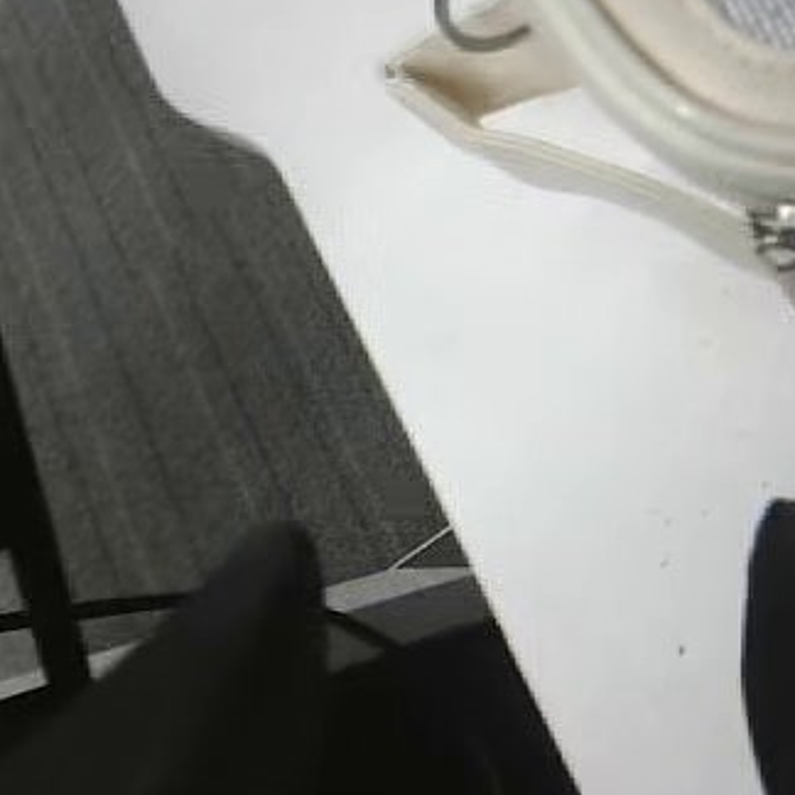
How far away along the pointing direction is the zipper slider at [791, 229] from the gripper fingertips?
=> 28 millimetres
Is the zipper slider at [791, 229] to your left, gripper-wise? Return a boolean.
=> false
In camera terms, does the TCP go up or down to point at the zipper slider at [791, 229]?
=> up
